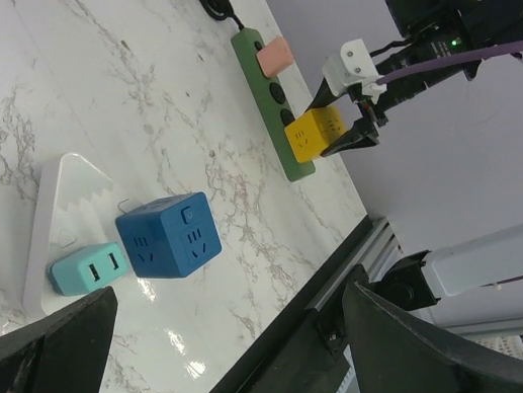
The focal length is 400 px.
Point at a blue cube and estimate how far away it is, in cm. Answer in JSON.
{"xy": [169, 235], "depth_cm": 31.6}
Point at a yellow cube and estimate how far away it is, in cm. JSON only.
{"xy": [311, 134], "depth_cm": 56.8}
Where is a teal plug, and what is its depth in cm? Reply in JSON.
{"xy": [86, 270], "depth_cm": 27.3}
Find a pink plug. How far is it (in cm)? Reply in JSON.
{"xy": [274, 56], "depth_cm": 58.8}
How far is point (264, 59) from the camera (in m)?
0.60
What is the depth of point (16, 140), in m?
0.34
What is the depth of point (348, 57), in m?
0.42
